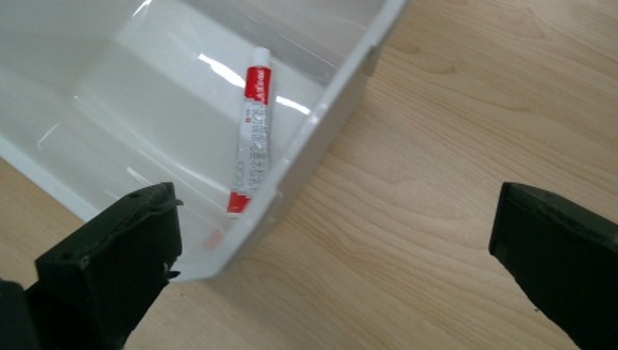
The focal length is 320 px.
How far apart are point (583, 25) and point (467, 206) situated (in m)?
0.175

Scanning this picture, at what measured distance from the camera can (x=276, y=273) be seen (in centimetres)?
24.2

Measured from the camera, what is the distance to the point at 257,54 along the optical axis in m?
0.265

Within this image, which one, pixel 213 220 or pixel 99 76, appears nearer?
pixel 213 220

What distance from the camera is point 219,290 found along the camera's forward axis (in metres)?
0.243

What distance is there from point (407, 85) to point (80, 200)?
230 millimetres

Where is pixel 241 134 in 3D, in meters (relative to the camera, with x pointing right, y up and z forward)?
(-0.053, 0.031, 0.249)

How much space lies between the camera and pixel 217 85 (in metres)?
0.267

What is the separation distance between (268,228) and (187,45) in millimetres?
173

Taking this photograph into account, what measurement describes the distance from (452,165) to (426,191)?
0.095 feet

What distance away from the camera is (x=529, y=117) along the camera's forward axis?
0.244 m

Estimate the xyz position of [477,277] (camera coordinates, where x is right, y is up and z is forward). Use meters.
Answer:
(0.123, -0.075, 0.230)

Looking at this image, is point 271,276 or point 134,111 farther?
point 134,111

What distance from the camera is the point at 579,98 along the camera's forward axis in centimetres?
24.3

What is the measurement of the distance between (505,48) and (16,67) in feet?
1.231

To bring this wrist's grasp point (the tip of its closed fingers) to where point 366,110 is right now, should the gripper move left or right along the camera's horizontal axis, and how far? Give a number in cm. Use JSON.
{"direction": "right", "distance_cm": 3.8}

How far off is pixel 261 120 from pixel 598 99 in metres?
0.260

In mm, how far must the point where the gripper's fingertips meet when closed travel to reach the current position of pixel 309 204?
136

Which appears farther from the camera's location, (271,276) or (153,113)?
(153,113)

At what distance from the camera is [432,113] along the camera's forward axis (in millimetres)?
250

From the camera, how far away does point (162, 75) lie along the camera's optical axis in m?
0.272

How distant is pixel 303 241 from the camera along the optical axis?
9.59 inches

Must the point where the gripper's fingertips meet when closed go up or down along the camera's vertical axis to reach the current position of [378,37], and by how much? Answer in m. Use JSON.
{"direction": "up", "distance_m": 0.064}

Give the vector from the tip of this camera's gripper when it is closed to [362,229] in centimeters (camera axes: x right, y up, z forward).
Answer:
(3.2, -3.5, 12.9)

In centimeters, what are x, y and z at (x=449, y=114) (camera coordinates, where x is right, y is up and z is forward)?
(11.1, 4.7, 24.9)
